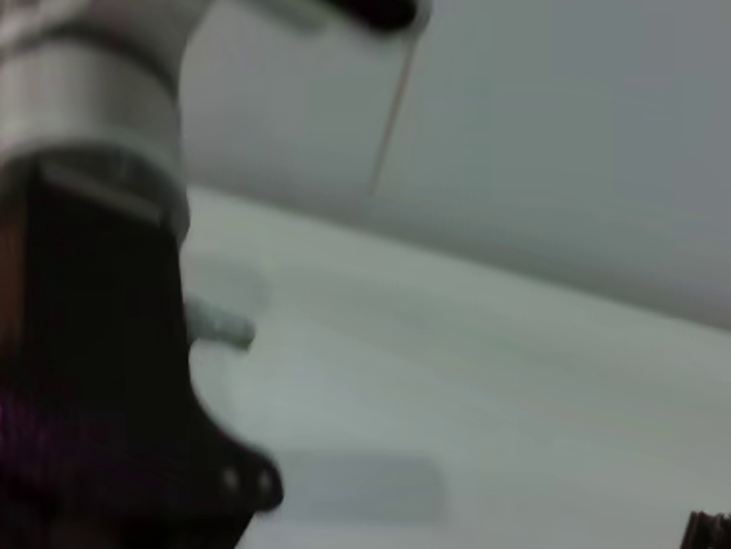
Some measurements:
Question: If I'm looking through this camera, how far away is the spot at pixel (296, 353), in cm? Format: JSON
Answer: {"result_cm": 57.0}

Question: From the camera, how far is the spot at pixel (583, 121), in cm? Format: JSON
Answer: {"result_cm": 69.2}

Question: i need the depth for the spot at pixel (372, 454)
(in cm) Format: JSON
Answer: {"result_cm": 51.5}

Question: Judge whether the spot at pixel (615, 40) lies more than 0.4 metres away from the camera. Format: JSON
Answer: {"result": true}

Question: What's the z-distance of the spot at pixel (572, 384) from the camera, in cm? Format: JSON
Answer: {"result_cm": 63.1}

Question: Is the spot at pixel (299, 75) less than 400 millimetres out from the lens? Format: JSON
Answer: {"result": false}

